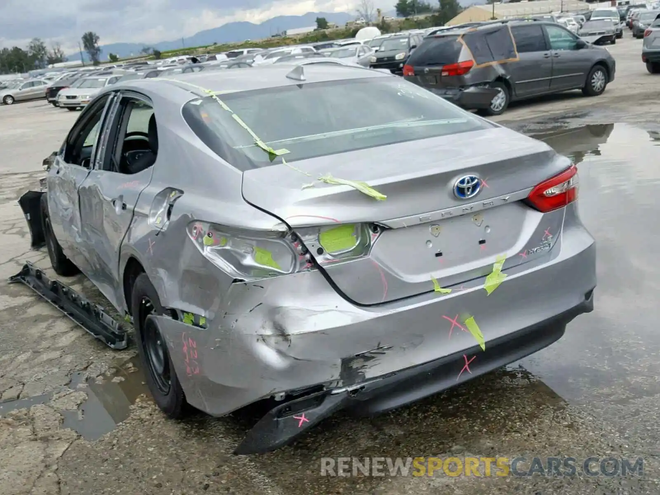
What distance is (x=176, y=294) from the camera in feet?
10.2

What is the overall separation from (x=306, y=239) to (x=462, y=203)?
68 cm

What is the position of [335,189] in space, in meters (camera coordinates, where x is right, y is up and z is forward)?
(0.02, 0.22, 2.73)

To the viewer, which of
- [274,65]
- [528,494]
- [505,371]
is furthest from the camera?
[274,65]

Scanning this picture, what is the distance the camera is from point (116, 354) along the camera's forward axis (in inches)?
182

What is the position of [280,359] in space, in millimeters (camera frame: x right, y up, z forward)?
(-184, -418, 2670)

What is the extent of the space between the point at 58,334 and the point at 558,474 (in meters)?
3.60

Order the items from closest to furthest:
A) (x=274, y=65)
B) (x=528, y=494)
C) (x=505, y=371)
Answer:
(x=528, y=494) < (x=505, y=371) < (x=274, y=65)

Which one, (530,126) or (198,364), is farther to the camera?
(530,126)

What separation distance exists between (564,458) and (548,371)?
84cm

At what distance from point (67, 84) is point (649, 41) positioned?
1124 inches

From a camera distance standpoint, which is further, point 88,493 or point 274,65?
point 274,65

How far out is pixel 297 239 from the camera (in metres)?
2.67

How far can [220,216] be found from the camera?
2.81 meters

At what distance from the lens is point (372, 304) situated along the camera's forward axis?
2762mm

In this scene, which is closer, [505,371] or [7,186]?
[505,371]

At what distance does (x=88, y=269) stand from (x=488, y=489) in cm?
322

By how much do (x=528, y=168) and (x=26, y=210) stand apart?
18.2 feet

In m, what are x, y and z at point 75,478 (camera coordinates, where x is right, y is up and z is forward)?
(-1.14, -1.04, 3.20)

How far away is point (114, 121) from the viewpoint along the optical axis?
441 cm

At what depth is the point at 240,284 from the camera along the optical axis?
270cm

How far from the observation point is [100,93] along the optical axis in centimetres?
483

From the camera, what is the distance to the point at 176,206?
3.18 metres
